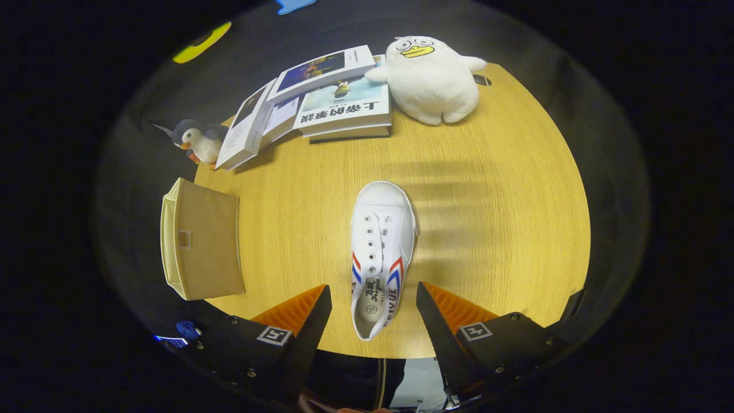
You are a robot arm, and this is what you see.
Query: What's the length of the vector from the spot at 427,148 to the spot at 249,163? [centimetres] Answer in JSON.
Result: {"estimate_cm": 42.3}
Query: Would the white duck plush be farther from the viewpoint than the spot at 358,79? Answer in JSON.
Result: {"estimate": false}
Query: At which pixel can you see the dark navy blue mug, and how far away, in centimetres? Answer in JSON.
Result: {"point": null, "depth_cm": null}
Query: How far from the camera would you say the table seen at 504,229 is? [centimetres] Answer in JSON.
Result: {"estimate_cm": 23.4}
